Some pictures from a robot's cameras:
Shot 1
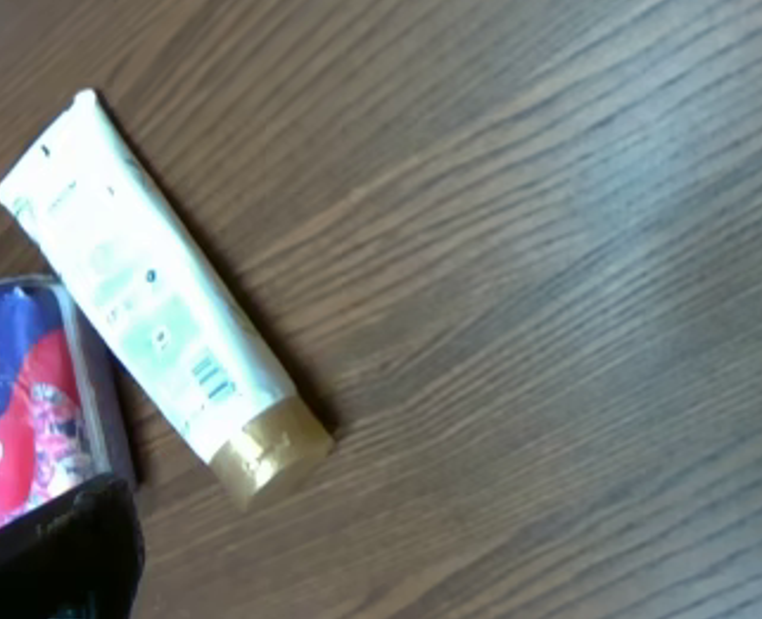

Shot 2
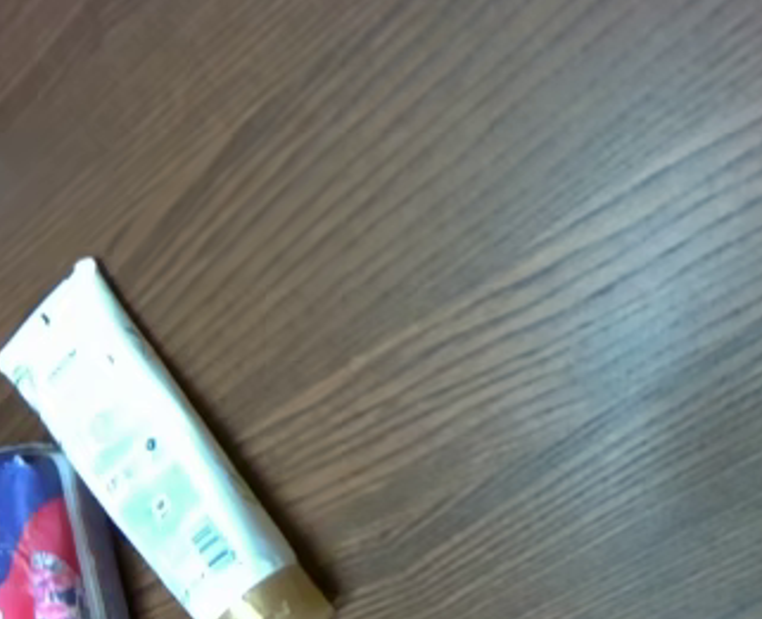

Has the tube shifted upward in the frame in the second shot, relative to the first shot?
No.
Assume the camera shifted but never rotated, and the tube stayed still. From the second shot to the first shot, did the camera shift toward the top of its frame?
No.
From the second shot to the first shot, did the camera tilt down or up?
Down.
